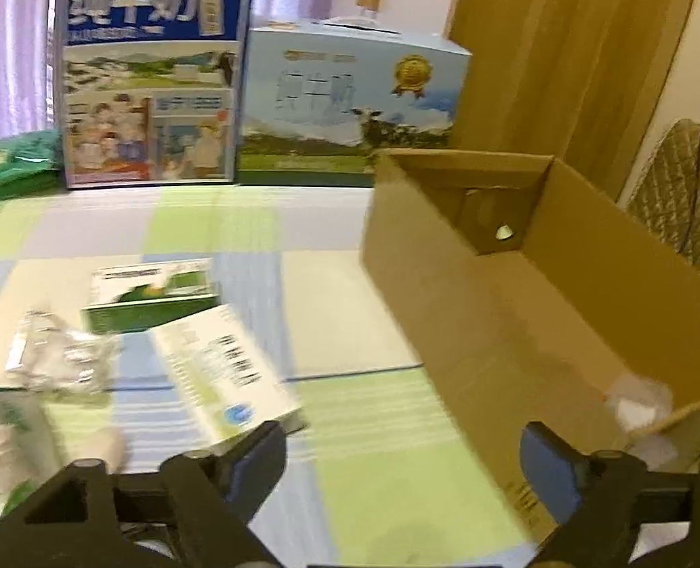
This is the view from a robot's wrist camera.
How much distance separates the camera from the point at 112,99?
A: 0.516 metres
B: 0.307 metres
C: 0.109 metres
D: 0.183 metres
A
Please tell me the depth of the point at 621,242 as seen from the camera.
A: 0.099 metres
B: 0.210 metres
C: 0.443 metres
C
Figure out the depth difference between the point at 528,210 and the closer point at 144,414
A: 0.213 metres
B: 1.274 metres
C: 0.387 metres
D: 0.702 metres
A
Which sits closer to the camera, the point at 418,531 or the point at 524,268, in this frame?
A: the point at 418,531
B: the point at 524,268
A
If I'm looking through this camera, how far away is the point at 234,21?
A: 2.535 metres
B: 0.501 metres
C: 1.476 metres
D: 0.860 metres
B
